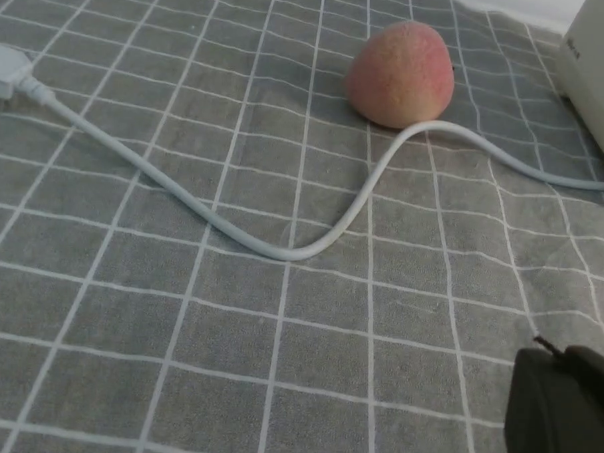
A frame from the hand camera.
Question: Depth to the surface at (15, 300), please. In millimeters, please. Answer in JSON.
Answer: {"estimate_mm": 263}

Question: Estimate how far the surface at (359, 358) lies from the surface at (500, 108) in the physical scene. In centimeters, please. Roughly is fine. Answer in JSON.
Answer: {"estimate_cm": 33}

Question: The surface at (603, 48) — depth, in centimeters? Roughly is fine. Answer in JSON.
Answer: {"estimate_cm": 50}

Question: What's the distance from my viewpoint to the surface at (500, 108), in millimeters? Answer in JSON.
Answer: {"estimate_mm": 533}

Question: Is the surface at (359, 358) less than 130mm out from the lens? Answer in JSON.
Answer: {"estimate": false}

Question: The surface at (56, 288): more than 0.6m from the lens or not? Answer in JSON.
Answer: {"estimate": false}

